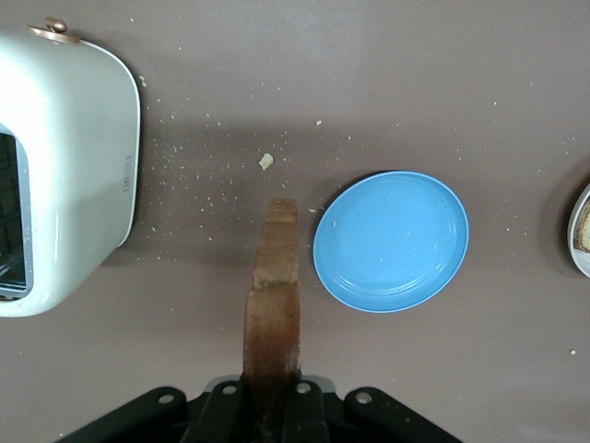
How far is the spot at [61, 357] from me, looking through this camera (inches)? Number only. 20.3
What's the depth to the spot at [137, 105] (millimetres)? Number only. 381
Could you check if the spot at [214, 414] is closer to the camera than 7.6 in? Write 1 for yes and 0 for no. 1
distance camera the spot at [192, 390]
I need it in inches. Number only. 21.9
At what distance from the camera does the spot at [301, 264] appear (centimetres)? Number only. 47.6
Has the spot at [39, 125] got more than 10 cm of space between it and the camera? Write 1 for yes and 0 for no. 1
